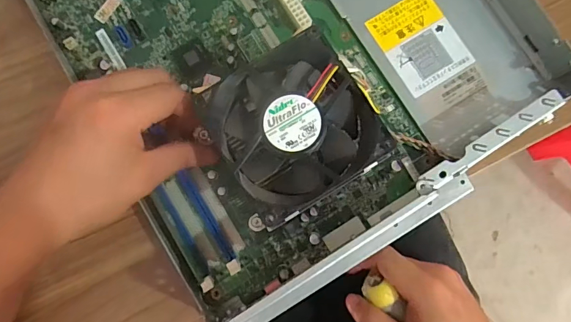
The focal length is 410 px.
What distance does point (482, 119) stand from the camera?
32.7cm

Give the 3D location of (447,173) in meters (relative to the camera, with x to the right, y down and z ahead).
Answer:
(0.110, 0.008, 0.282)

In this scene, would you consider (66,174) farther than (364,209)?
No

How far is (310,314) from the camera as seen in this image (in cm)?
39.7

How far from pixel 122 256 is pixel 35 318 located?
76 mm

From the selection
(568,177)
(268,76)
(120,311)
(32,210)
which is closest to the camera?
(32,210)

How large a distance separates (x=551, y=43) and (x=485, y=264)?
82.9 centimetres

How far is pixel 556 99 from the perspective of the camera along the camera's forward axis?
0.288m

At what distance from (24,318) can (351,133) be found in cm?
27.3

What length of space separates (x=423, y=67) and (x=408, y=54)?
16 mm

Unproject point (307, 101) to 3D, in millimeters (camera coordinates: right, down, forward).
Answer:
(13, -35, 248)

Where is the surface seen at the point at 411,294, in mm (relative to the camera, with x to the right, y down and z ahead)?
(94, 100, 311)

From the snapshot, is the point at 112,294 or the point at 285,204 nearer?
the point at 285,204

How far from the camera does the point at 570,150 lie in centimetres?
93.5

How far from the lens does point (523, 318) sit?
1.018 meters

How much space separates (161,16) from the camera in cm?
33.0

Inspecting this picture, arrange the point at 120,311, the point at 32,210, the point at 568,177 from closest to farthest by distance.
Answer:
the point at 32,210 < the point at 120,311 < the point at 568,177

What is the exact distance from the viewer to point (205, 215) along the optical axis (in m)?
0.305

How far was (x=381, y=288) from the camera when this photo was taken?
1.083 ft

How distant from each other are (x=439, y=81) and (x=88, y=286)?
0.310 meters

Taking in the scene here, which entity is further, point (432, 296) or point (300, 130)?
point (432, 296)

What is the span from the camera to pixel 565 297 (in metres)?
1.019

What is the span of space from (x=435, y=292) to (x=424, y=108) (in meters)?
0.141
